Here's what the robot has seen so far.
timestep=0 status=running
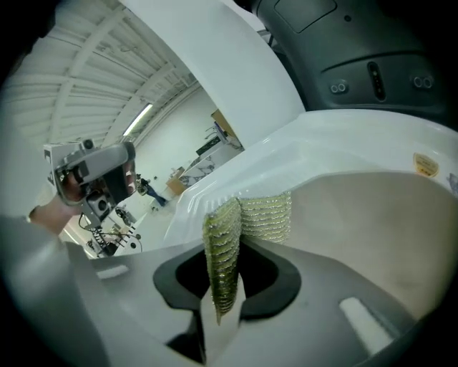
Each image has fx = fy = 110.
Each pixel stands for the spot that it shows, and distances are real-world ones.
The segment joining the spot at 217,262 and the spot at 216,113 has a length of 145 cm.
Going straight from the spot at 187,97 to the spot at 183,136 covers 130 cm.
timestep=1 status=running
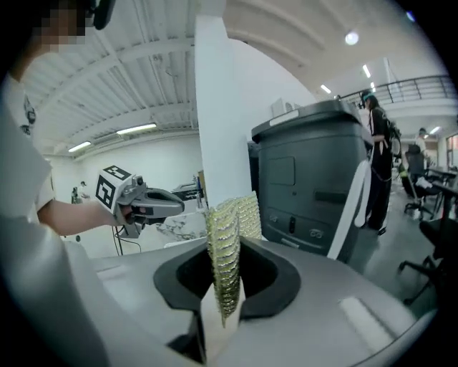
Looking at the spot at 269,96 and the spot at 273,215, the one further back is the spot at 269,96.
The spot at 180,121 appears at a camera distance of 293 cm.
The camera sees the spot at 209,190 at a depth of 71 cm.
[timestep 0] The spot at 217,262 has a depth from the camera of 7 cm.
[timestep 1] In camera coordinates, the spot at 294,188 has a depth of 42 cm.
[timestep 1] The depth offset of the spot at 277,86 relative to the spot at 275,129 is 118 cm.
